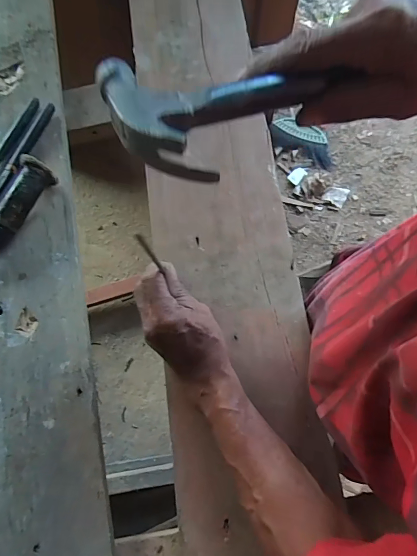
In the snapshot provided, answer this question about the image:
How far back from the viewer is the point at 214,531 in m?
0.361

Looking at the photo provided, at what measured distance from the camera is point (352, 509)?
1.340 feet

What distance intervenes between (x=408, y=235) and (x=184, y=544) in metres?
0.369

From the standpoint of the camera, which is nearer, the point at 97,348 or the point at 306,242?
the point at 97,348

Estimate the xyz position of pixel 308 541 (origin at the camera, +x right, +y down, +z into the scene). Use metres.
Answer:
(0.080, 0.212, 0.281)

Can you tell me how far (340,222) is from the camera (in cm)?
146.3

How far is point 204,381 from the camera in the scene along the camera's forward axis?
0.368 meters

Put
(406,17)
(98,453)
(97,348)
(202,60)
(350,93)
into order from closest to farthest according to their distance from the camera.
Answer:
(406,17) → (350,93) → (98,453) → (202,60) → (97,348)

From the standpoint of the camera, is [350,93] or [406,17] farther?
[350,93]

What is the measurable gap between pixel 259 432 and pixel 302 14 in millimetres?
2149

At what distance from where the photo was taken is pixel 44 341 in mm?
430

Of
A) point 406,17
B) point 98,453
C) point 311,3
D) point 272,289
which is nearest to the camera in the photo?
point 406,17

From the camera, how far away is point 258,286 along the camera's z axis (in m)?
0.459

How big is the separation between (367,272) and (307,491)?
20.8 cm

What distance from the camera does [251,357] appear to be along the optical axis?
41.3 centimetres

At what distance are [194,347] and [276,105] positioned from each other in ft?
0.741

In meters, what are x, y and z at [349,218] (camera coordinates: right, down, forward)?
(0.544, -0.226, 1.467)

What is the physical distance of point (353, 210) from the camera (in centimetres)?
147.8

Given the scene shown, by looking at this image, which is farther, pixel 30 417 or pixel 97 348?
pixel 97 348

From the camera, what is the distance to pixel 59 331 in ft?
1.427

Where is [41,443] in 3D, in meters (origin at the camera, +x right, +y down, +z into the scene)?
(-0.186, 0.185, 0.386)

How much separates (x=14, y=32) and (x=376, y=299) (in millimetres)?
692

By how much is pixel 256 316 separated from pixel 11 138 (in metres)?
0.428
